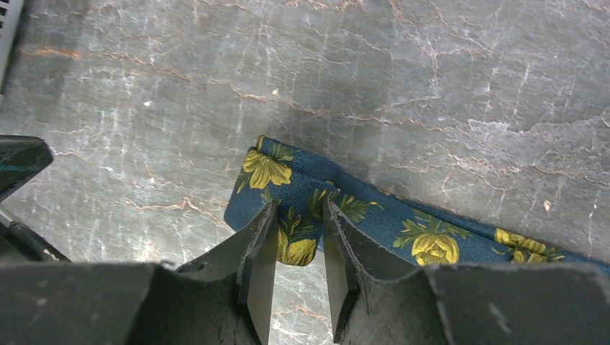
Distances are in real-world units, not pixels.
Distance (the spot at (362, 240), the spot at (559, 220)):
5.3 inches
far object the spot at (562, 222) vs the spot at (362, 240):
the spot at (562, 222)
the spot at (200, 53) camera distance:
8.6 inches
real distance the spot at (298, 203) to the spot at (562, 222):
5.5 inches
